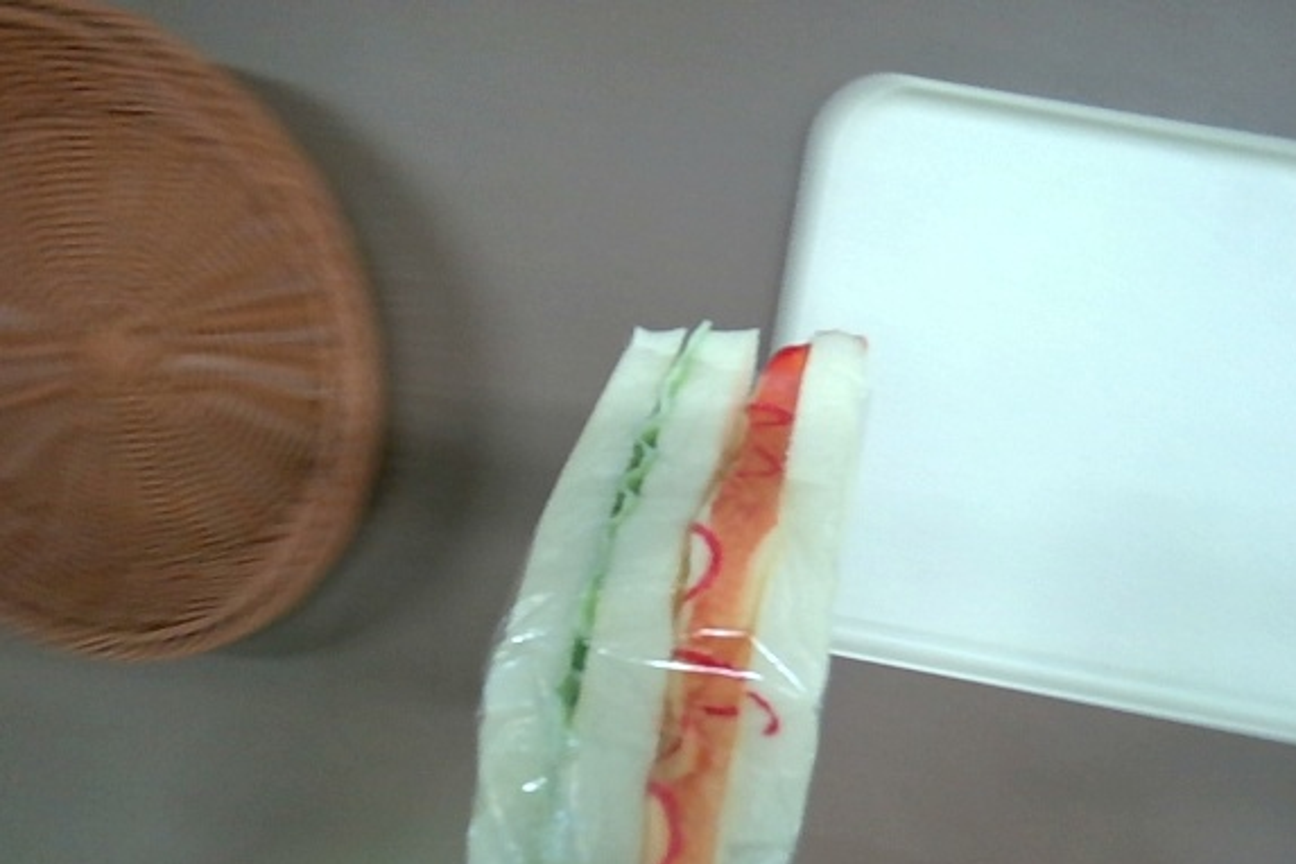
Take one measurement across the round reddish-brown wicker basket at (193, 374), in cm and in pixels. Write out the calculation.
True size ≈ 26.7 cm
Edge pixels: (191, 53), (191, 652)
Size in the image = 652 - 53 = 599 px
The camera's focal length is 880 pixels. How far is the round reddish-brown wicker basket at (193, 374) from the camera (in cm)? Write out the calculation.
Depth = focal length × true size / size in the image = 880 × 26.7 / 599 = 39.2 cm
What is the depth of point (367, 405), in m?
0.390
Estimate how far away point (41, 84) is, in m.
0.387
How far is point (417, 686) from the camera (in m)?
0.486
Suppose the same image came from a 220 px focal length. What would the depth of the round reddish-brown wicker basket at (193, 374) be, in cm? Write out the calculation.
Depth = focal length × true size / size in the image = 220 × 26.7 / 599 = 9.8 cm
